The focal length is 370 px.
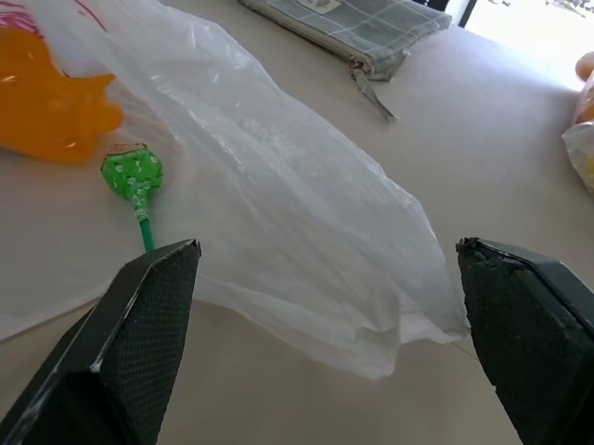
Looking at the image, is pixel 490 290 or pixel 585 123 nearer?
pixel 490 290

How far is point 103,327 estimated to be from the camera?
0.059 meters

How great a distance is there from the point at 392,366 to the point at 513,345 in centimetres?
3.6

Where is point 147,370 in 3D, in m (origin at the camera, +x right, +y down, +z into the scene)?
(-0.027, 0.027, 0.066)

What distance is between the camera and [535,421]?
0.066 metres

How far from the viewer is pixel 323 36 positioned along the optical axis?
0.261 m

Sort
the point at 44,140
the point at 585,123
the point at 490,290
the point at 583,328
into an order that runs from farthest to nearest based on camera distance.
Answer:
the point at 585,123
the point at 44,140
the point at 490,290
the point at 583,328

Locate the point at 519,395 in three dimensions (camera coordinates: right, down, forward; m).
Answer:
(0.044, 0.034, 0.070)

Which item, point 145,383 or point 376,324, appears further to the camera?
point 376,324

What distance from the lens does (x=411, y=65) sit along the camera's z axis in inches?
11.61

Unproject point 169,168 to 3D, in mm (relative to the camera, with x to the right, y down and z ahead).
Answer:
(-51, -23, 153)

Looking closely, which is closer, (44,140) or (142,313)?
(142,313)

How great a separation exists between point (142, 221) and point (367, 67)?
182mm

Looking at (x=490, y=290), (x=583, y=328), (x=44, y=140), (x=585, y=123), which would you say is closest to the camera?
(x=583, y=328)

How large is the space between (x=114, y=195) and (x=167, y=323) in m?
0.090

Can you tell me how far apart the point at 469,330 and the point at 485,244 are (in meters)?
0.024

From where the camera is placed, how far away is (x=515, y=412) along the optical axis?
0.071 metres

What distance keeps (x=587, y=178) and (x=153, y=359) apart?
0.254 m

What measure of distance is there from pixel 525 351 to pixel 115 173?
0.455 ft

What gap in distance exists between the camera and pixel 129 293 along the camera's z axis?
66mm

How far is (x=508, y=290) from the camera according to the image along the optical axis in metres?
0.075

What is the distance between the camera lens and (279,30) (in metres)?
0.291

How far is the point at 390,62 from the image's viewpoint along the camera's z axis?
244 mm
